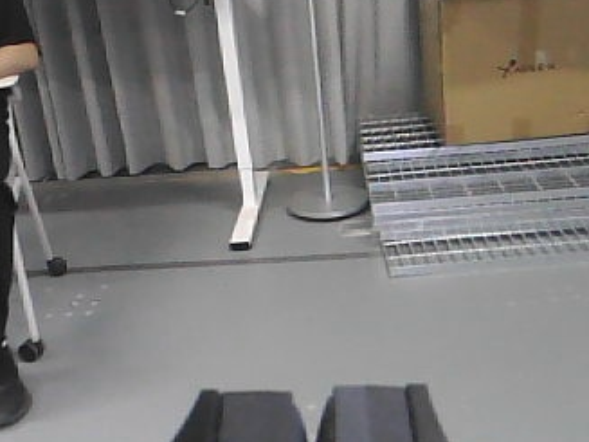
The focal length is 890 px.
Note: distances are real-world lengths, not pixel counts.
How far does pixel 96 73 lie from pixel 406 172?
48.99 inches

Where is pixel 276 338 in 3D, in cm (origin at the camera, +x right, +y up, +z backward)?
(-4.2, -27.8, -211.0)

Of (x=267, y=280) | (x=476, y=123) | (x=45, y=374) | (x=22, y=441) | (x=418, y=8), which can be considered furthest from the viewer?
(x=418, y=8)

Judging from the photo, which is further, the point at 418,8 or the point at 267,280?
the point at 418,8

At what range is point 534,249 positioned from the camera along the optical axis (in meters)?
2.42

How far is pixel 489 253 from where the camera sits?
2420mm

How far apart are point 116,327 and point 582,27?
155.6cm

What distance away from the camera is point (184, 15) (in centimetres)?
294.7

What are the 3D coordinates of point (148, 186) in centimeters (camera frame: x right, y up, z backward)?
(-53.3, 12.6, -326.1)

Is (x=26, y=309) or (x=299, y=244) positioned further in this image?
(x=299, y=244)

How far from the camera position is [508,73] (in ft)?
8.56

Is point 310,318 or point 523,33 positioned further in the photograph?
point 523,33

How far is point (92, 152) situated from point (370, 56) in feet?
3.58

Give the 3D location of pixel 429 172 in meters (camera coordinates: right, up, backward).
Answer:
(0.404, 0.146, -2.646)

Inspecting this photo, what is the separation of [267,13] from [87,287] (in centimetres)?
121.4

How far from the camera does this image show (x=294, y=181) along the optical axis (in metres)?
3.16

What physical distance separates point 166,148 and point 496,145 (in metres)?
1.24

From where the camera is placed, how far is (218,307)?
7.496ft

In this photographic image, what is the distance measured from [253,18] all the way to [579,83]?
115.3 cm

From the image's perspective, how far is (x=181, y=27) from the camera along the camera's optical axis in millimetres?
3134

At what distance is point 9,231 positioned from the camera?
74.04 inches

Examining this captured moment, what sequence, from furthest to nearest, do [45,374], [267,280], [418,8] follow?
[418,8] > [267,280] > [45,374]

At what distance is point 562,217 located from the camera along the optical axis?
249.8 centimetres
